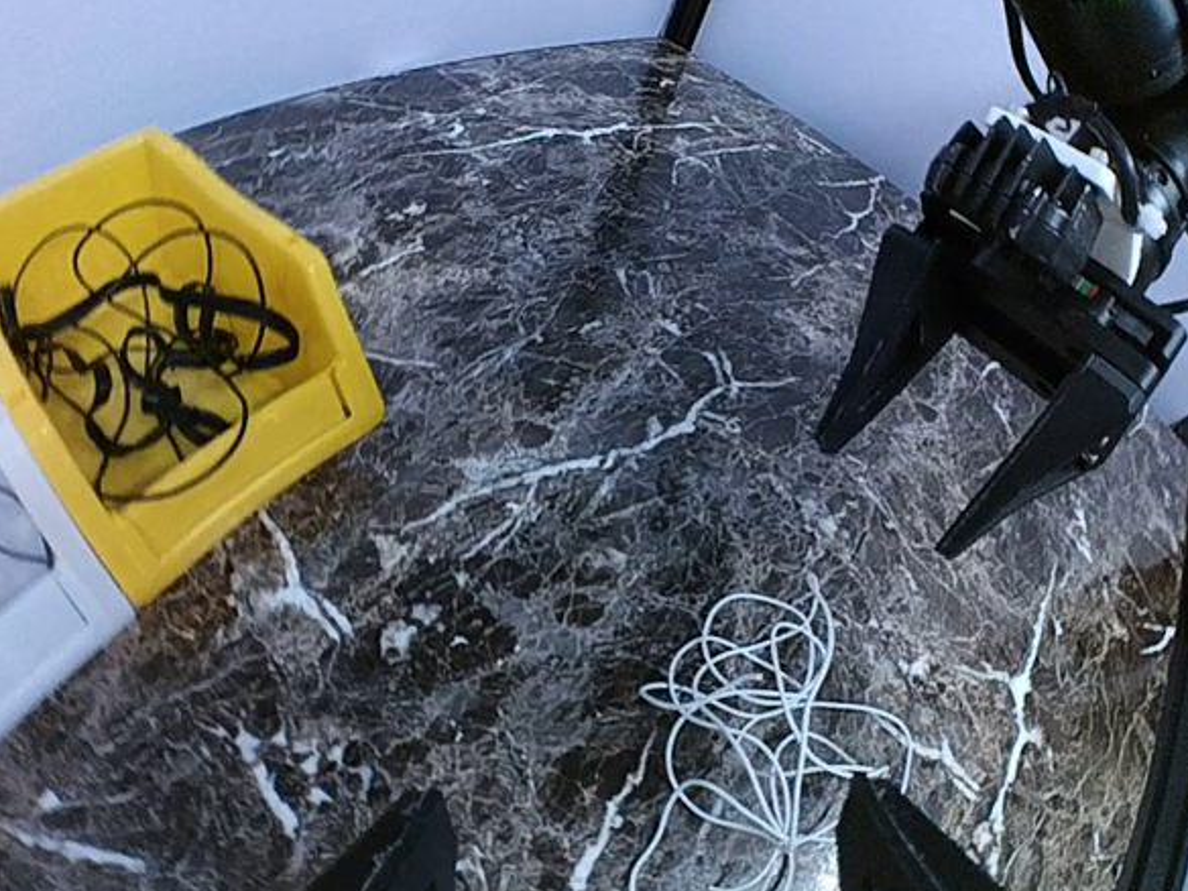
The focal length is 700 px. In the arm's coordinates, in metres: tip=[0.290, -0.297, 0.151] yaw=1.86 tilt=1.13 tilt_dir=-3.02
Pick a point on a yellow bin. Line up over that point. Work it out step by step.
Yellow bin: at (316, 401)
Going straight down, the gripper lands at: (509, 880)
Error right in the picture ≈ -0.091 m
Error up in the picture ≈ 0.146 m
Picture right, in the arm's axes = (cos(yaw), sin(yaw)) = (cos(1.86), sin(1.86)) = (-0.285, 0.958)
Picture up, in the arm's axes = (-sin(yaw), cos(yaw)) = (-0.958, -0.285)
Move = error right × picture right + error up × picture up = -0.091 × (-0.285, 0.958) + 0.146 × (-0.958, -0.285) = (-0.114, -0.129) m
Goal = tip + move = (0.290, -0.297) + (-0.114, -0.129) = (0.176, -0.426) m
Length of the move = √((-0.114)² + (-0.129)²) = 0.172 m
Lined up before the move (within 0.02 m)? 0.172 ≥ 0.02, so no
